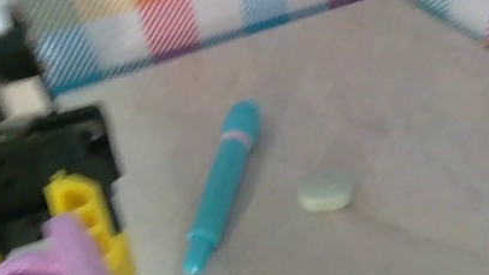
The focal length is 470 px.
Question: How wide must the gripper open to fit around the teal pen? No need to be exact.
Answer: 3 cm

Question: Can you estimate how wide the mint pebble case actually is? No need to be exact.
Answer: 6 cm

Question: Range to the mint pebble case? No need to be exact.
Answer: 49 cm

Question: Tell me the distance between the camera and the teal pen. No need to be exact.
Answer: 50 cm

